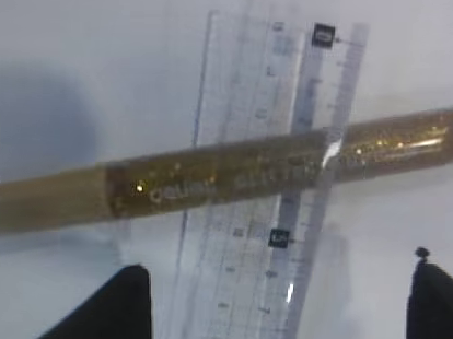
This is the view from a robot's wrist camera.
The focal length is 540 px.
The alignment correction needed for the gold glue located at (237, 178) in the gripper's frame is 0.011m left and 0.021m up.
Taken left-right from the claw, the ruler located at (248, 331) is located 0.008m left.
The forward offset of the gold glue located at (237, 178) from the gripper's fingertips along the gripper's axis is 0.022m.
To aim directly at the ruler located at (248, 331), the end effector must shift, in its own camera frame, down.
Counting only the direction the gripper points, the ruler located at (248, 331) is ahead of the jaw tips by 0.021m.
